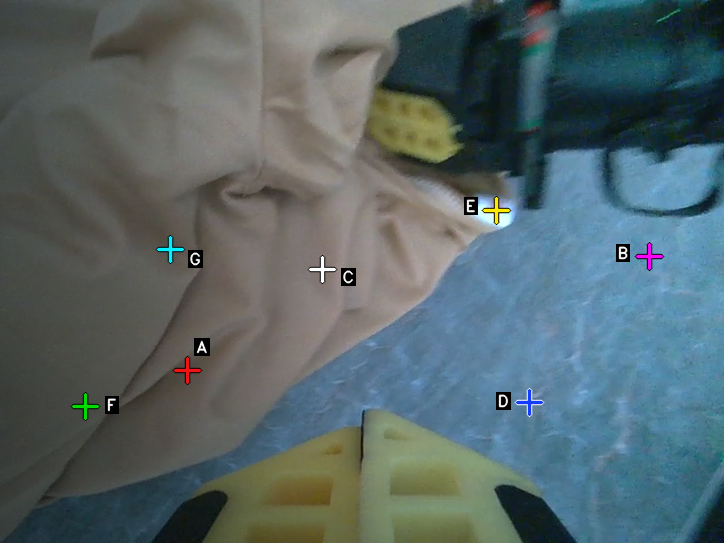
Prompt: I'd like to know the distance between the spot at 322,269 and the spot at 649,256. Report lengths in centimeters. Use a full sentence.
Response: The spot at 322,269 and the spot at 649,256 are 28 cm apart.

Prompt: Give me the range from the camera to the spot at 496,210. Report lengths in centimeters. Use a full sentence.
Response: From where the picture was taken, the spot at 496,210 is about 23 cm away.

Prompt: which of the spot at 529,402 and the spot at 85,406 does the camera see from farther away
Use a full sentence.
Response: For the spot at 529,402 versus the spot at 85,406, the deeper object is the spot at 529,402.

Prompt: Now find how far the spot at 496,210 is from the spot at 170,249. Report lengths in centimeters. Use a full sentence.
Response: distance from the spot at 170,249 to the spot at 496,210 is roughly 16 cm

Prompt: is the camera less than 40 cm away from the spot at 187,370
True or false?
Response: True

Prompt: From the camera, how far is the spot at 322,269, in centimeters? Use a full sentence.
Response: The distance from the camera to the spot at 322,269 is 19 cm.

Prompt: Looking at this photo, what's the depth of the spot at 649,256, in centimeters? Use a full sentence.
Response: The distance between the lens and the spot at 649,256 is 34 cm.

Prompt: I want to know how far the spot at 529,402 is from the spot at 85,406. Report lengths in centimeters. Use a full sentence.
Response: Measured in 3D, the distance from the spot at 529,402 to the spot at 85,406 is 22 cm.

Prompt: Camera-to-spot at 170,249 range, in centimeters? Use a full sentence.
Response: The spot at 170,249 lies at roughly 16 cm from the camera.

